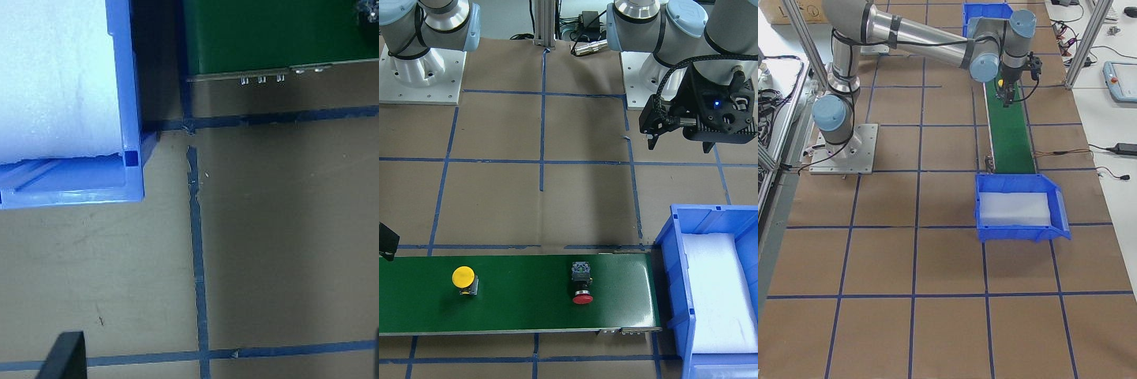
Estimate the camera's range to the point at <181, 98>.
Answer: It's 443 millimeters away.
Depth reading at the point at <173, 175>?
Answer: Close to 460 millimeters.
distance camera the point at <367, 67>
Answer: Depth: 437 millimeters.
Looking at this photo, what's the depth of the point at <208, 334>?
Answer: Maybe 494 millimeters.
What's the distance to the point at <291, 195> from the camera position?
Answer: That's 463 millimeters.
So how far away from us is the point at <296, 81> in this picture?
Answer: Estimated at 439 millimeters.
